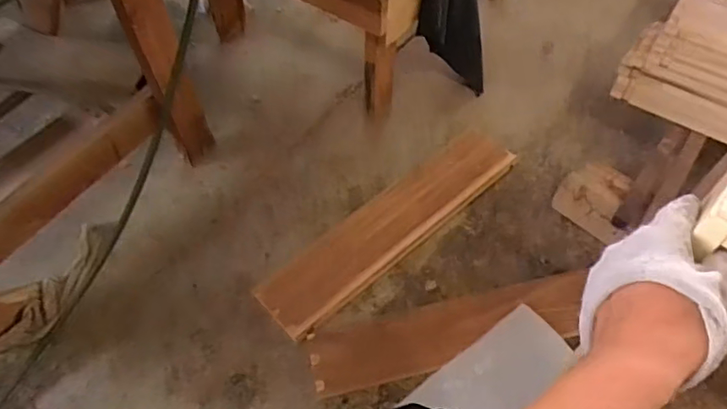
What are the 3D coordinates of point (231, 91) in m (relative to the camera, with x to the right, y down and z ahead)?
(-0.277, -0.236, 1.140)

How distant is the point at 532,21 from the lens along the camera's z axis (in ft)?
4.266

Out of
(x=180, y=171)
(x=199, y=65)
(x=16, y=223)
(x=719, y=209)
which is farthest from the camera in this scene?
(x=199, y=65)

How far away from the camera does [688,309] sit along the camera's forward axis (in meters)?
0.285

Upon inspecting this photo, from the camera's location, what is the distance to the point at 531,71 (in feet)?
3.837

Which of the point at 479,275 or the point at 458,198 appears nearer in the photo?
the point at 479,275

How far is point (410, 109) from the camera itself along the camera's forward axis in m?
1.081

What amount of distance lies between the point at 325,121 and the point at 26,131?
23.58 inches

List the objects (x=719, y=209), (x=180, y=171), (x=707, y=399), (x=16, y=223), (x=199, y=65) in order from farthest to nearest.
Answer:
(x=199, y=65) > (x=180, y=171) > (x=16, y=223) > (x=707, y=399) > (x=719, y=209)

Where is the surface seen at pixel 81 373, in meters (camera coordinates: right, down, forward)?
(-0.403, 0.241, 0.779)

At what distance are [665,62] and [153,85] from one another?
0.820 meters

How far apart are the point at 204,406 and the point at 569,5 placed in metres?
1.204

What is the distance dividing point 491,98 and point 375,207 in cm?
36.1

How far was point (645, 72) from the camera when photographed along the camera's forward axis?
0.877m

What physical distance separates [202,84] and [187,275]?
463 mm

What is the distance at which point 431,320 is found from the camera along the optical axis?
2.747 ft

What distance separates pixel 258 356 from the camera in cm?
79.7

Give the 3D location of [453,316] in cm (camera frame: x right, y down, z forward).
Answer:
(13.9, 17.3, 84.0)

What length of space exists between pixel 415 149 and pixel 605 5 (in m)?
0.682

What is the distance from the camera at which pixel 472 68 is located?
3.528 feet

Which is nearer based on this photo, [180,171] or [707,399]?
[707,399]

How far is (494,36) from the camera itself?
126.1cm

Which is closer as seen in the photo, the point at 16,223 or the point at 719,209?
the point at 719,209
